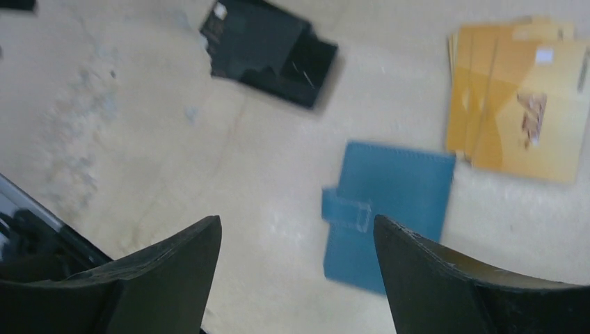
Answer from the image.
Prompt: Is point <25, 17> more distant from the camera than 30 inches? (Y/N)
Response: N

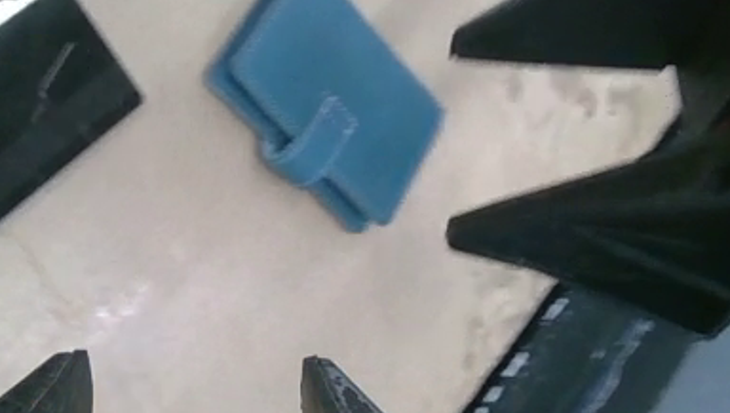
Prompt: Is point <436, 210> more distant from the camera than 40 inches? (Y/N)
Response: N

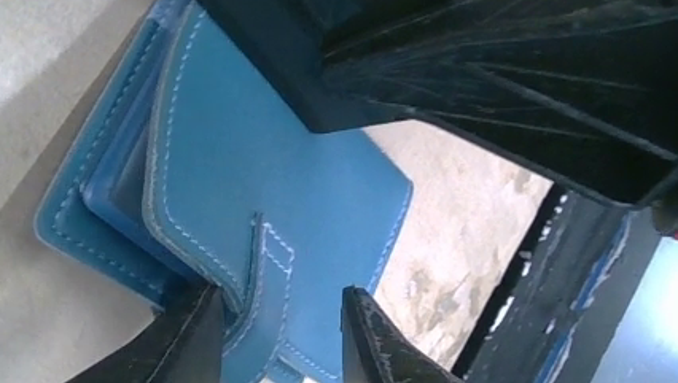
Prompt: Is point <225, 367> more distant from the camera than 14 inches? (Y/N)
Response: N

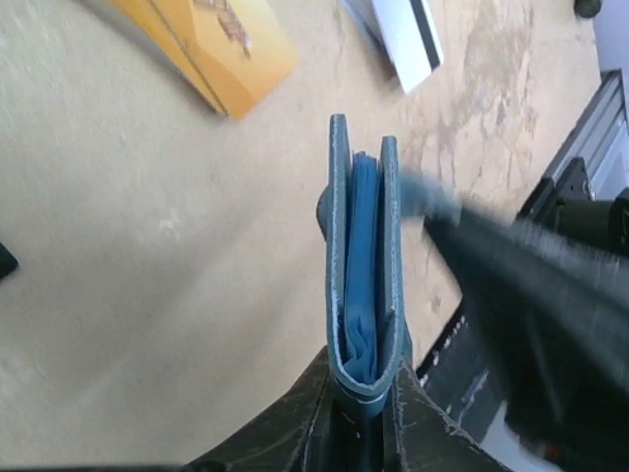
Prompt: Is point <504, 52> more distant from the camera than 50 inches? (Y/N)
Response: N

